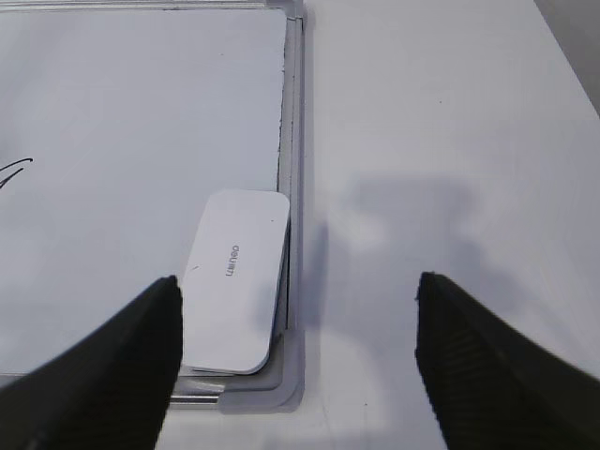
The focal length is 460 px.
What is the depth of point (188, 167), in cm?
38.6
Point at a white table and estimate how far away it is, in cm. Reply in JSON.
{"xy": [450, 141], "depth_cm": 41.1}
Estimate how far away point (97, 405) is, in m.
0.074
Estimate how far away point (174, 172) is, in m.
0.384
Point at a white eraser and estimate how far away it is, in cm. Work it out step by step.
Position in the image: (235, 279)
Edges: (183, 277), (279, 288)
Size in pixels = sqrt((279 - 183)^2 + (288 - 277)^2) = 97 px
True size ≈ 6.3 cm
Depth = focal length * true size / size in pixels = 460 * 6.3 / 97 = 29.9 cm
